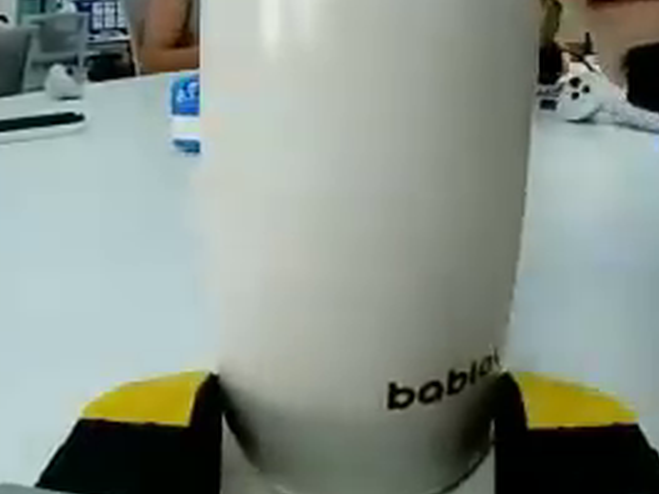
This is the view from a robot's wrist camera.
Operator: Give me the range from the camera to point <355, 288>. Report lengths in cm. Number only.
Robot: 8.9
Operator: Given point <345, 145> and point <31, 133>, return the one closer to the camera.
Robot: point <345, 145>
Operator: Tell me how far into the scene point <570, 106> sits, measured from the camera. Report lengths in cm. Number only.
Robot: 51.7
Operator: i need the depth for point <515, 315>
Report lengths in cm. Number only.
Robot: 19.0
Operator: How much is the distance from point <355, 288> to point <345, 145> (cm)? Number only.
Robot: 2.4
